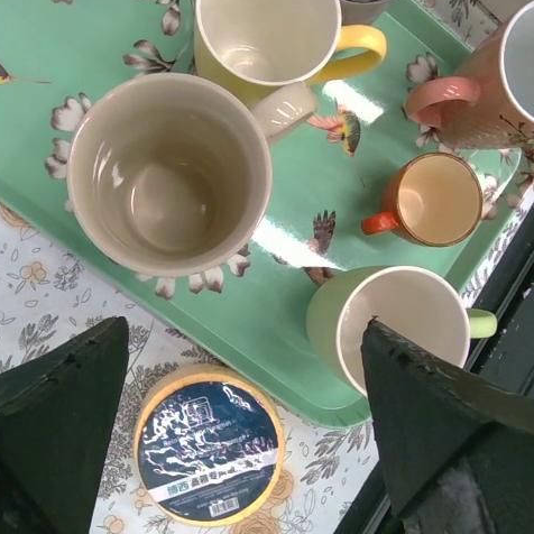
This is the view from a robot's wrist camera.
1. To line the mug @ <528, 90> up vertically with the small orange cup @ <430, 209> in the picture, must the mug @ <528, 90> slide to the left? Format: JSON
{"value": "yes"}
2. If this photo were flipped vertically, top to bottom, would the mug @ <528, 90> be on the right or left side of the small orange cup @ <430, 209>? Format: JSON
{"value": "right"}
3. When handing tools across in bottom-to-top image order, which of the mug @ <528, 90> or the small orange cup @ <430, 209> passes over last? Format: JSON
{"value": "the mug"}
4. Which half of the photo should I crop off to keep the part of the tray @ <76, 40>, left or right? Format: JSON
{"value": "right"}
